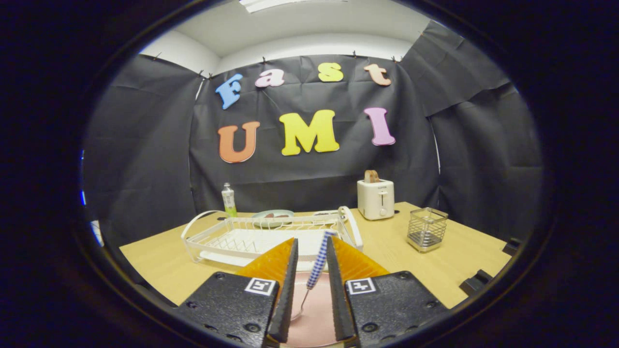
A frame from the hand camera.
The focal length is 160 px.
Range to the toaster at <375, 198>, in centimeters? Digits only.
55.3
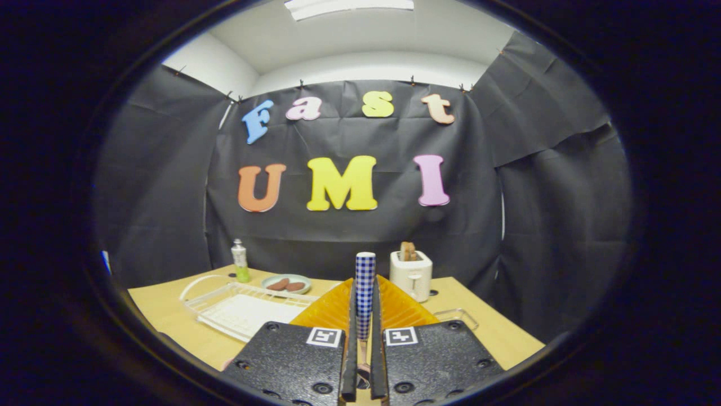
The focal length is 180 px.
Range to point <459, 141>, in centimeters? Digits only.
88.4
